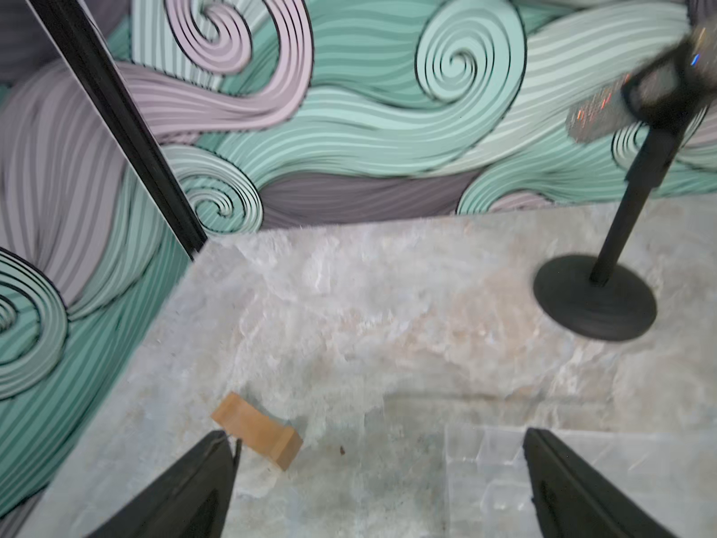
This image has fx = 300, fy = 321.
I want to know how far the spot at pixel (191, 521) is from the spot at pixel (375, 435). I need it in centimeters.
19.4cm

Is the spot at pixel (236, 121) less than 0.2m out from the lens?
Nope

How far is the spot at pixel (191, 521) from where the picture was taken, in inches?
3.1in

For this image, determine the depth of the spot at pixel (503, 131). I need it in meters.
0.417m

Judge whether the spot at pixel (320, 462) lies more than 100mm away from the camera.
Yep

